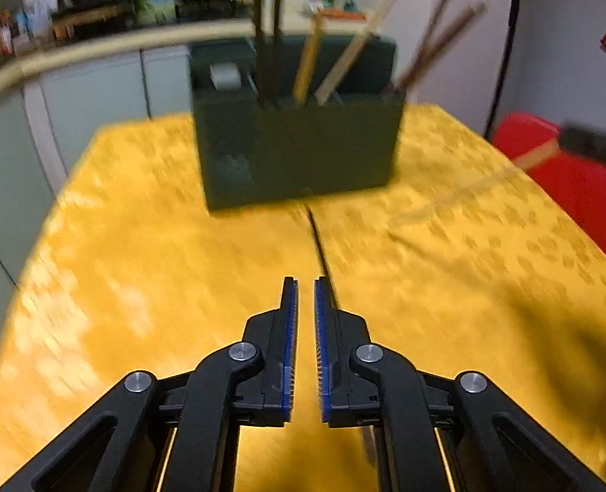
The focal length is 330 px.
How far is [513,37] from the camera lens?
154.8 centimetres

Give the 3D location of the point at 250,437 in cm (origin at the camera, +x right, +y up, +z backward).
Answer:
(-3.2, -12.1, -18.1)

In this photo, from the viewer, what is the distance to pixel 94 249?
0.284 metres

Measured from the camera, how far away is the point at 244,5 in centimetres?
114.4

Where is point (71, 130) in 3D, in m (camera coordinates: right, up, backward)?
(-0.765, 0.354, -0.847)

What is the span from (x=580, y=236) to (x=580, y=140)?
0.297 m

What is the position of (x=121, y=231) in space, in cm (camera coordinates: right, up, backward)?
(-18.6, 1.0, -30.6)

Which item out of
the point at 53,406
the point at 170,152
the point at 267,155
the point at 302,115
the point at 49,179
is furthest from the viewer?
the point at 49,179

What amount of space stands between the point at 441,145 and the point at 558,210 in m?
0.213

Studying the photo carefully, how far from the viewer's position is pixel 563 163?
0.642 metres

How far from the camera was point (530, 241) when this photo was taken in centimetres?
32.0

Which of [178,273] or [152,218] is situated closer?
[178,273]

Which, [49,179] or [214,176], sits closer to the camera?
[214,176]

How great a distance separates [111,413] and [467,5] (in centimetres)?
102.6

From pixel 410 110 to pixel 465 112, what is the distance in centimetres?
46.3

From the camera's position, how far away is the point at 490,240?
319 mm

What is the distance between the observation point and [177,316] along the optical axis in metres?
0.243

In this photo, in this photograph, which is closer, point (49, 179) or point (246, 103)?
point (246, 103)

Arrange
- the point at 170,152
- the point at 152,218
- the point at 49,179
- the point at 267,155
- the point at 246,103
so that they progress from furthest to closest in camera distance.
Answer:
the point at 49,179, the point at 170,152, the point at 152,218, the point at 267,155, the point at 246,103

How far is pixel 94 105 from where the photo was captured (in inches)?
32.34

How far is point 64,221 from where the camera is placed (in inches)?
12.23

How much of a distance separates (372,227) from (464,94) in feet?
2.623

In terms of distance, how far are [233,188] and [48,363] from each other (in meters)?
0.237
